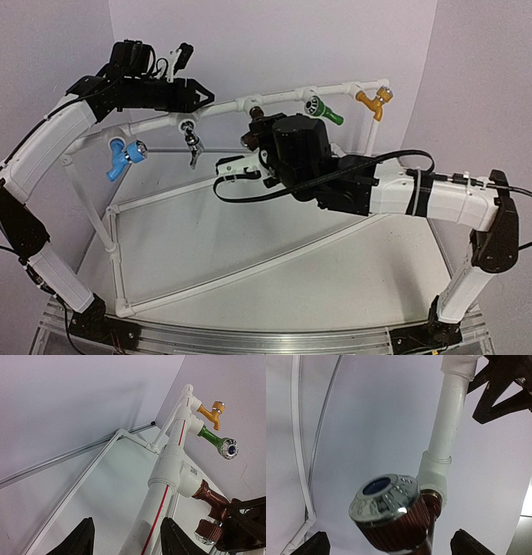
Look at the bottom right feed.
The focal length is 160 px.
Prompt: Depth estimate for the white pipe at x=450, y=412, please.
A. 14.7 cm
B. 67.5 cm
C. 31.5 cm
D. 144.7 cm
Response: A

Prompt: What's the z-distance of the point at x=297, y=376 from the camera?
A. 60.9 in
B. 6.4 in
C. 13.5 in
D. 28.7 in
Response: C

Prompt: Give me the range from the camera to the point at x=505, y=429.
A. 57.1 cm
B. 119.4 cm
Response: A

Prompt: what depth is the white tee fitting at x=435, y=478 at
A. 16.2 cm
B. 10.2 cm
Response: A

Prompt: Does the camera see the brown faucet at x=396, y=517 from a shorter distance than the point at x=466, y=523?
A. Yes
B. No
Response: A

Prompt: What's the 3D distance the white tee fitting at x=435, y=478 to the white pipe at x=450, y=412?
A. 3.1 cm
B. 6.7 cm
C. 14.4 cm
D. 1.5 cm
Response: B

